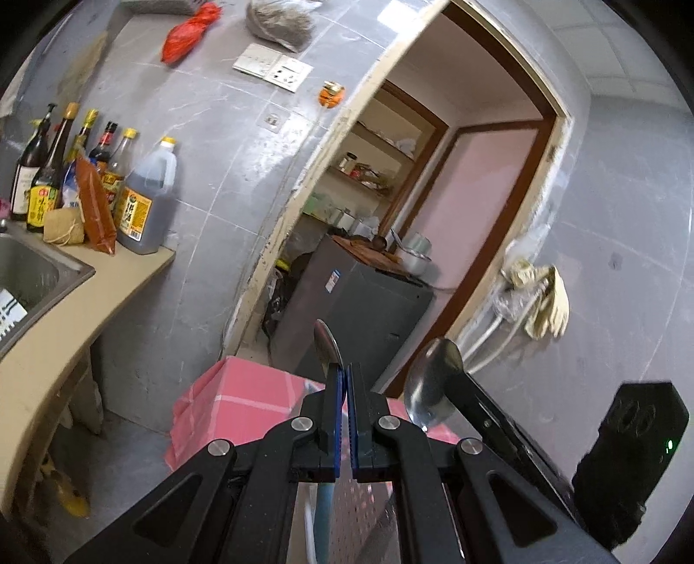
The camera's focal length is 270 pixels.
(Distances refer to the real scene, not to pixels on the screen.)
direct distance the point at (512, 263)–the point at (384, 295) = 581 mm
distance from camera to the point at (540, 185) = 734 mm
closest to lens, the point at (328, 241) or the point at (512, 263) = The point at (512, 263)
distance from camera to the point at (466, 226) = 1285 mm
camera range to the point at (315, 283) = 1355 mm
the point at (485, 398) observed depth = 132 mm
